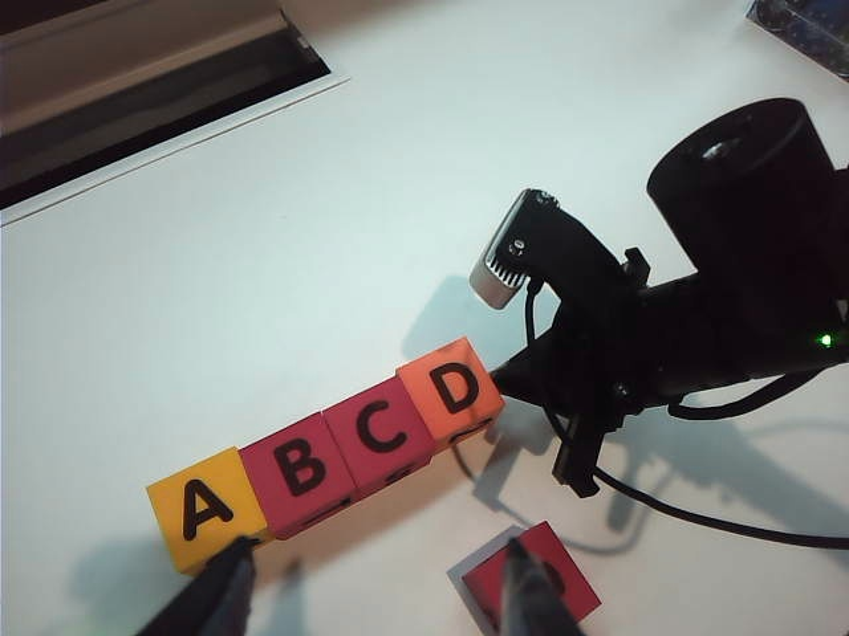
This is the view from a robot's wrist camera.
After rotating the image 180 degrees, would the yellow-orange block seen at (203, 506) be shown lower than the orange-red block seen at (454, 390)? no
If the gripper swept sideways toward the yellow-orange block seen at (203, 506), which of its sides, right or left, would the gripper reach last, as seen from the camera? left
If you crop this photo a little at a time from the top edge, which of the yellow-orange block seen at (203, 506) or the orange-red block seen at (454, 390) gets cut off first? the orange-red block
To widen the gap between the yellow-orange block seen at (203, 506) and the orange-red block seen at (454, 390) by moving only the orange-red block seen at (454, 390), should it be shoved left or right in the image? right
